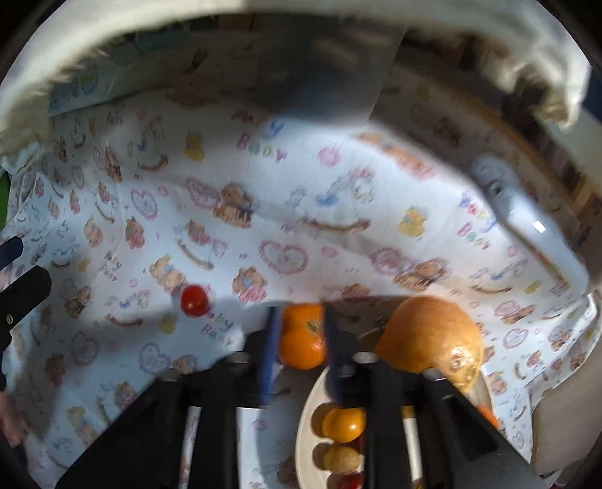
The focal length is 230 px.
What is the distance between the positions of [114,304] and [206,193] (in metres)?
0.14

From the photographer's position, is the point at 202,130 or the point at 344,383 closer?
the point at 344,383

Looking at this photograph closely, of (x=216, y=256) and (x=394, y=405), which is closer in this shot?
(x=394, y=405)

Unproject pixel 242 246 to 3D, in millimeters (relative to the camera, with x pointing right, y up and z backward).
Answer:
(-43, 5, -165)

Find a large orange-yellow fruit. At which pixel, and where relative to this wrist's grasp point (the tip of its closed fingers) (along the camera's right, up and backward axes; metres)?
[429,339], offset (0.068, -0.009, 0.025)

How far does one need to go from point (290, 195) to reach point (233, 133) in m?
0.05

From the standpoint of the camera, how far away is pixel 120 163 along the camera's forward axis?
13.7 cm

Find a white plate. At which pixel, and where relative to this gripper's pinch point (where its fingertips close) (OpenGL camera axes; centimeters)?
(307, 433), offset (0.3, -7.6, 1.6)

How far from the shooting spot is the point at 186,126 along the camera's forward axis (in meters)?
0.11

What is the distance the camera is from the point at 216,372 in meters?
0.07

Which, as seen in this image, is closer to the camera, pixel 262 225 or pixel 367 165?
pixel 367 165

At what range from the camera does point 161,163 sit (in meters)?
0.13

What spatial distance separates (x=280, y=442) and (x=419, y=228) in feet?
0.54

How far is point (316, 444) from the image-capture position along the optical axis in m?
0.12

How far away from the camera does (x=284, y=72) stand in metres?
0.09

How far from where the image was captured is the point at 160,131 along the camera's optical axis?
0.368 ft

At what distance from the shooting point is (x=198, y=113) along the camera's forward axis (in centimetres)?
10.5

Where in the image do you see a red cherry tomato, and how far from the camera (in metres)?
(194, 300), 0.163 metres

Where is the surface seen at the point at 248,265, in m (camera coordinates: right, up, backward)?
(-0.041, -0.009, -0.177)

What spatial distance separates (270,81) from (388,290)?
6.07 inches
